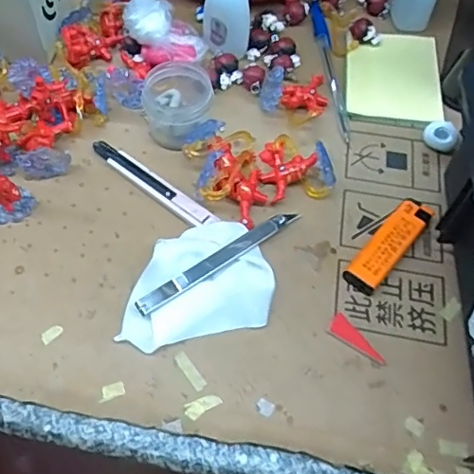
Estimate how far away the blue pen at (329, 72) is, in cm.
45.8
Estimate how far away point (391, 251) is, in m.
0.361
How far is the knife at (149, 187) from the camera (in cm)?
39.7
